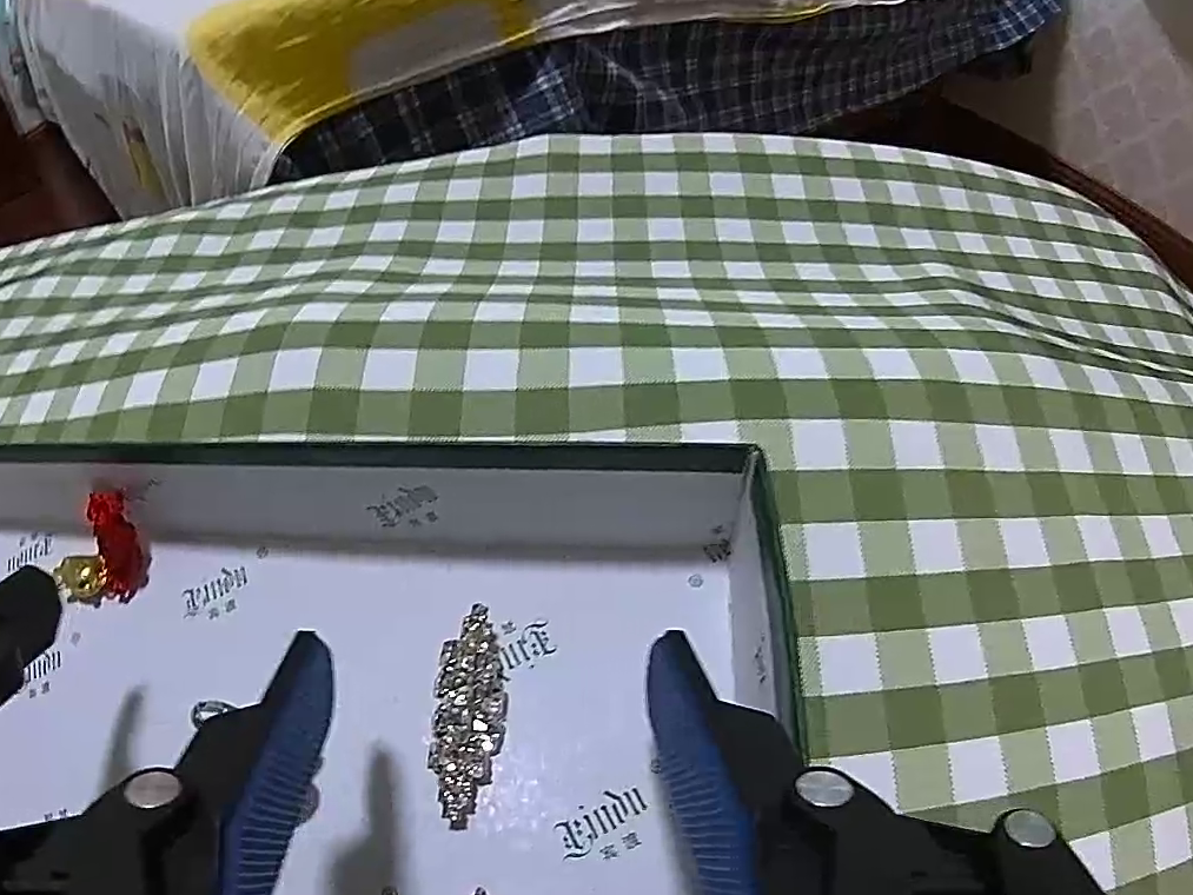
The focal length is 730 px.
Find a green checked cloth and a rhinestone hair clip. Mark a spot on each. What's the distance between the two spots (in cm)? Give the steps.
Green checked cloth: at (1109, 572), depth ≈ 14.4 cm
Rhinestone hair clip: at (468, 721), depth ≈ 14.8 cm
Offset across the image ≈ 17.6 cm
Depth offset = 14.8 − 14.4 = 0.4 cm
Straight-line distance = √(offset across the image² + depth offset²) = √(17.6² + 0.4²) = 17.6 cm
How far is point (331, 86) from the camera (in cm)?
37.9
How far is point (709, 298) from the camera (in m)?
0.23
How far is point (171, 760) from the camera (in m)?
0.15
